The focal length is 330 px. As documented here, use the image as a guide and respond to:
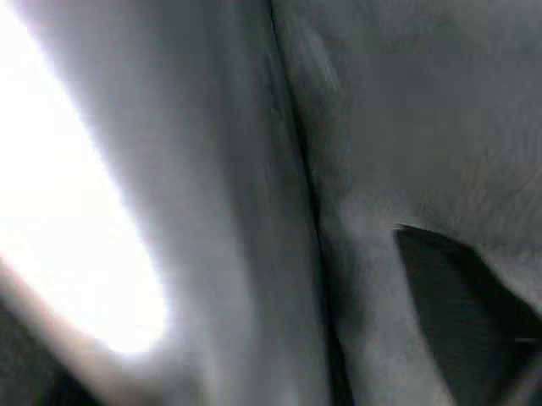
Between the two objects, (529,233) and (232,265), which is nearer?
(232,265)

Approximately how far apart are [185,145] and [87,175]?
0.017 meters

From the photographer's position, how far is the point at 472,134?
0.092 meters

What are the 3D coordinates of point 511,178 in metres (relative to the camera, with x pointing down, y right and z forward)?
(-0.007, 0.067, 0.091)

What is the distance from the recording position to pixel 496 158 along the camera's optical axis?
0.091 metres

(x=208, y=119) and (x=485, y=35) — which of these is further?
(x=485, y=35)

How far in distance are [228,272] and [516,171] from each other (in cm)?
8.3

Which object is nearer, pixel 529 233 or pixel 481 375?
pixel 481 375

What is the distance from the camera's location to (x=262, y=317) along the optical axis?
72mm

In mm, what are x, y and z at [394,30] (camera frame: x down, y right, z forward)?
(-52, 37, 100)

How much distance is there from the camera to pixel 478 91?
0.089 meters

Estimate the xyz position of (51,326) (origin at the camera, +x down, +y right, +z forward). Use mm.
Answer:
(21, -37, 55)

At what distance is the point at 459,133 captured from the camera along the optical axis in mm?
94

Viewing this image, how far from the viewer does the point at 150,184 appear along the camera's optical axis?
0.192ft

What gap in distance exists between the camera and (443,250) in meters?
0.075

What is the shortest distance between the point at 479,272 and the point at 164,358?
2.63 inches

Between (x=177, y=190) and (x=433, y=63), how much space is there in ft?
0.265

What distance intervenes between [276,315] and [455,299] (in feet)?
0.126

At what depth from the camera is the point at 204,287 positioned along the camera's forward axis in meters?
0.064

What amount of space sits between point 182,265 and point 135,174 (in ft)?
0.061

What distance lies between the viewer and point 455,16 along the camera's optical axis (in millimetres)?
90
